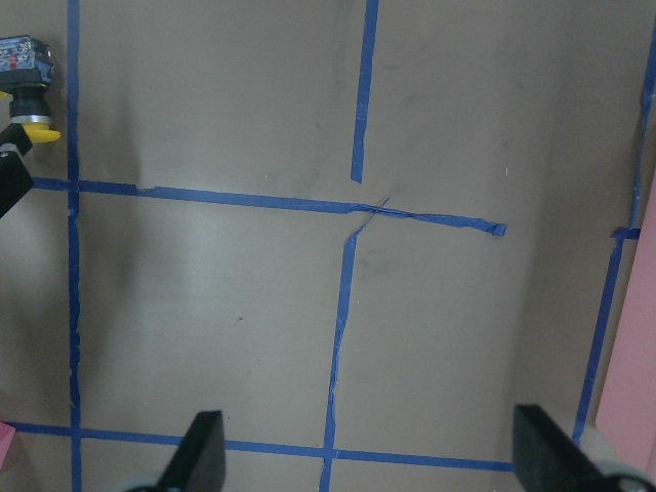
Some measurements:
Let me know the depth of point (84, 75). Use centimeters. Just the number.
39.8
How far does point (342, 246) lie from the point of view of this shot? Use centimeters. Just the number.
42.4
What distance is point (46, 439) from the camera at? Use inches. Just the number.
18.3
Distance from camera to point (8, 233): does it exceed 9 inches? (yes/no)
yes
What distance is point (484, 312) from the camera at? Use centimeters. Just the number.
43.6
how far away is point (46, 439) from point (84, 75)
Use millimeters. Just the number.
349
